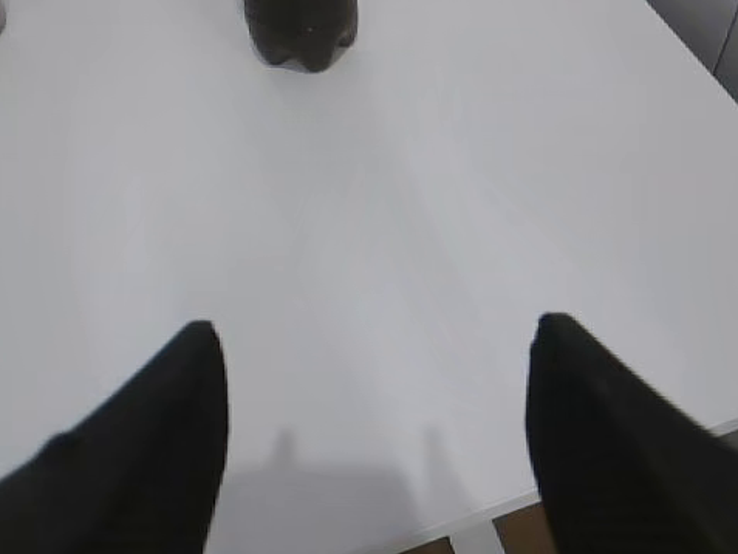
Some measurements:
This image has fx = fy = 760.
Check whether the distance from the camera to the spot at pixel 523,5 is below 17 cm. No
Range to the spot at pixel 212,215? 36.7 cm
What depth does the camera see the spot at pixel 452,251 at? 34.8 cm
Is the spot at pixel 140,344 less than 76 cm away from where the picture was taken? Yes
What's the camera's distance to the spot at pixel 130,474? 8.2 cm
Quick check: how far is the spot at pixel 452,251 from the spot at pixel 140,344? 14.3 cm
